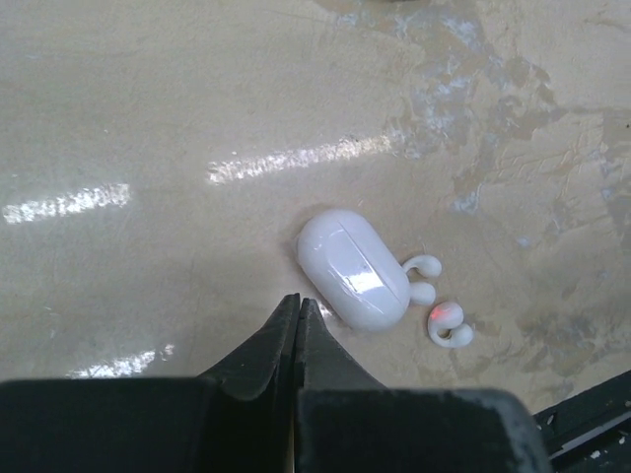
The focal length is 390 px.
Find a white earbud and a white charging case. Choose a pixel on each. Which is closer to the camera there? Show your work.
White earbud: pixel (448, 329), depth ≈ 21.9 cm
White charging case: pixel (345, 258), depth ≈ 17.9 cm
Compare the depths: 17.9 < 21.9
Answer: white charging case
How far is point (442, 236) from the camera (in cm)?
21.9
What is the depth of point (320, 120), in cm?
19.9
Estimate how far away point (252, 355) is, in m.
0.086
